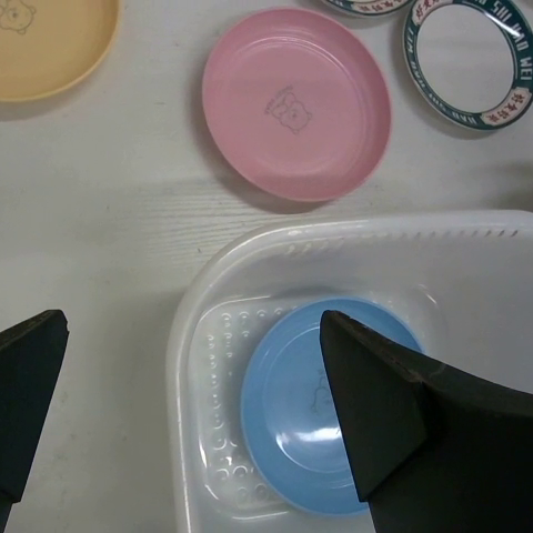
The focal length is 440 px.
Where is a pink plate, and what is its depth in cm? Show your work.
Position in the image: (298, 102)
Edge pixels: (226, 34), (368, 175)
Apparent size = √((368 - 226)² + (175 - 34)²) = 200 px
True size ≈ 19.5 cm
Distance = focal length × true size / apparent size = 440 × 19.5 / 200 = 42.9 cm
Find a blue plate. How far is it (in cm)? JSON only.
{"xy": [288, 413], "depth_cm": 40.2}
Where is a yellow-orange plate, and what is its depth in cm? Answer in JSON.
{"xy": [4, 50], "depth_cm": 38.6}
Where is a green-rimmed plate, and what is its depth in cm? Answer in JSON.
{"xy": [471, 50], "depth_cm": 50.0}
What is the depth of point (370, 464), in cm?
10.5
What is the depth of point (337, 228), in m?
0.280
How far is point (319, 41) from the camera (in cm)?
44.7
